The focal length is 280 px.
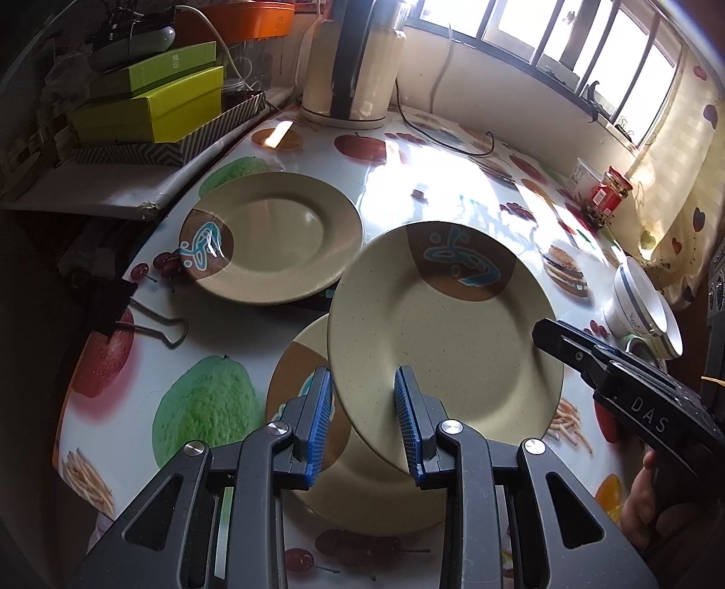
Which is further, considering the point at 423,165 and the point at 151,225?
the point at 423,165

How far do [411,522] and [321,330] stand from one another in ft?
0.423

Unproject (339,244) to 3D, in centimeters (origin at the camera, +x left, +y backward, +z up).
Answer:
(1.6, -21.1, 4.6)

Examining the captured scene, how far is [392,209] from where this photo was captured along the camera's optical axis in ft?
0.877

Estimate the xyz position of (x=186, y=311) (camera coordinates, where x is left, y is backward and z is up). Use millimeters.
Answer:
(125, -171, -5)

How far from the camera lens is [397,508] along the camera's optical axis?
0.407 feet

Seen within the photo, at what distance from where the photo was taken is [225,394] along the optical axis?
0.490 feet

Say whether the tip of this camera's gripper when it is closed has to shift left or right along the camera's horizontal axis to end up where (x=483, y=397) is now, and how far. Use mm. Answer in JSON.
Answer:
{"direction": "right", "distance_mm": 66}

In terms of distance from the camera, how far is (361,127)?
0.366 m

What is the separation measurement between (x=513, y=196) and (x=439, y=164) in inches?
4.90

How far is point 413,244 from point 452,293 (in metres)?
0.038

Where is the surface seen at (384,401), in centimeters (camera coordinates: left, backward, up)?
(-1.0, -11.9, -4.3)

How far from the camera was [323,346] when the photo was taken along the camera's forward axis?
168 millimetres

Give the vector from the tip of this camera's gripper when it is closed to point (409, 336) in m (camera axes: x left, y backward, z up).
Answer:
(-0.026, -0.012, 0.018)

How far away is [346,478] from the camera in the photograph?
133mm

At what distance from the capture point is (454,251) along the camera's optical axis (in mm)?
166

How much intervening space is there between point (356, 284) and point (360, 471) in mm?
104

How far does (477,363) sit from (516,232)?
23.8cm

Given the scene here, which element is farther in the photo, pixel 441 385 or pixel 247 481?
pixel 441 385

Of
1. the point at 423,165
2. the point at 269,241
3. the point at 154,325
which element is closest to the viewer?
the point at 154,325

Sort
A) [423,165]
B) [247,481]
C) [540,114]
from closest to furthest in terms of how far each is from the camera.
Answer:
[247,481], [423,165], [540,114]

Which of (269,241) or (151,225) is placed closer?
(269,241)

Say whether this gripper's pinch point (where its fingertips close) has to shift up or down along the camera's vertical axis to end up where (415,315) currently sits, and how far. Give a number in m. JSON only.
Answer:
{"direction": "up", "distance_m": 0.029}

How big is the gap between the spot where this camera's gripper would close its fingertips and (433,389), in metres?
0.038

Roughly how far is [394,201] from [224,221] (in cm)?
16.9

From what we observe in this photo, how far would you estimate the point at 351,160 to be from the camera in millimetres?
307

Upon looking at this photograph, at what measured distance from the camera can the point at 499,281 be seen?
0.165m
